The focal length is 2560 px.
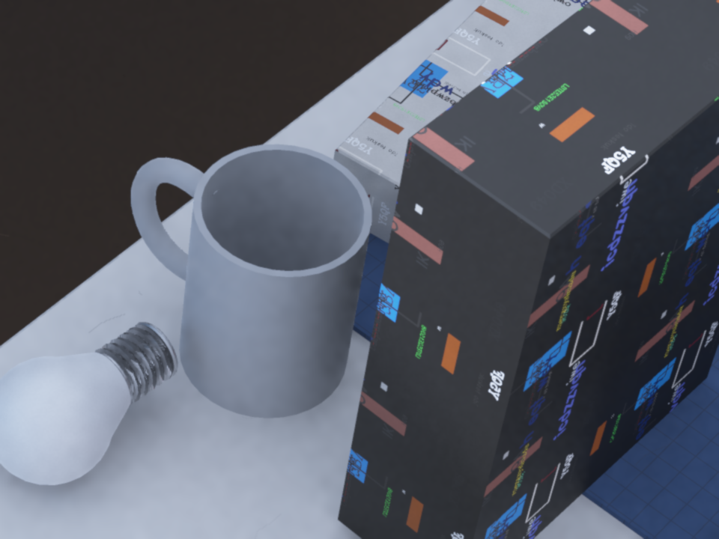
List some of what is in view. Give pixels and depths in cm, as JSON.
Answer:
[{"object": "bulb", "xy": [76, 403], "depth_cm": 96.7}]

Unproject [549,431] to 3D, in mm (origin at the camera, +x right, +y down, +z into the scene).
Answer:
(69, 59, 937)

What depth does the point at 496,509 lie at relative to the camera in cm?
94.1

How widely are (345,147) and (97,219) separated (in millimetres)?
554

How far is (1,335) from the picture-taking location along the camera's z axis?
1595mm

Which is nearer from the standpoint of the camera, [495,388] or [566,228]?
[566,228]

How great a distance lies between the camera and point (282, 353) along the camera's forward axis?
1001mm

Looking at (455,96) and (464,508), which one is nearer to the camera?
(464,508)

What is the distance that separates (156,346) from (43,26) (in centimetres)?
46.4

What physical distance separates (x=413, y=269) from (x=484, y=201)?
0.056 m

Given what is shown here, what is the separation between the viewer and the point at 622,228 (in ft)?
2.844

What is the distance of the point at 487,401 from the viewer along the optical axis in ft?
2.910

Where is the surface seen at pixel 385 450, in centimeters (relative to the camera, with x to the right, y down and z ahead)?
(1.0, 6.7, 94.8)

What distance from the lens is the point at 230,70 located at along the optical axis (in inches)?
64.63

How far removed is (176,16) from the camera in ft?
5.065

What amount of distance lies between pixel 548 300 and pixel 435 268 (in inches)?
1.65

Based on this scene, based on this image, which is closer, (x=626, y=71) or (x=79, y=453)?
(x=626, y=71)

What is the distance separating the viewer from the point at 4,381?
97.6 cm
